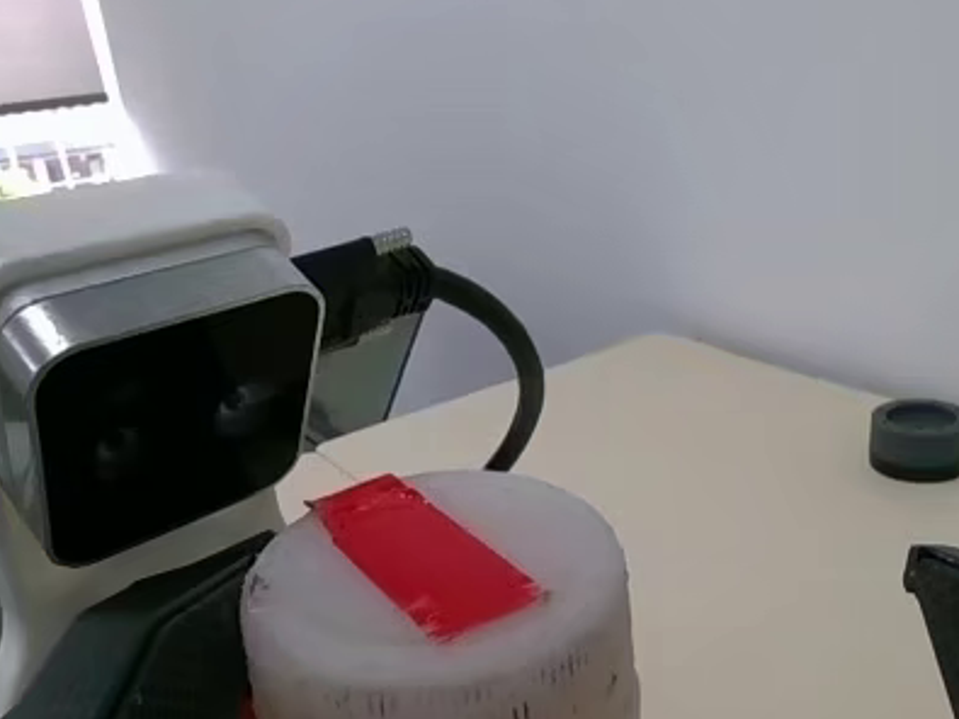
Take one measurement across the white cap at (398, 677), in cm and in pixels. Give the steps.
Physical span ~ 3.5 cm
Opposite edges: (255, 693), (631, 653)
Apparent span = sqrt((631 - 255)**2 + (693 - 653)**2) = 378 px
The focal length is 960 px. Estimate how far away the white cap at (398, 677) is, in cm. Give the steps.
Depth = focal length * physical span / apparent span = 960 * 3.5 / 378 = 8.9 cm
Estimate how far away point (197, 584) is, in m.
0.08
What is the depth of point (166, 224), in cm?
12.4
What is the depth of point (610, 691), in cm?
8.9
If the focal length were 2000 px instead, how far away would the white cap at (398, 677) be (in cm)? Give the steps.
Depth = focal length * physical span / apparent span = 2000 * 3.5 / 378 = 18.5 cm
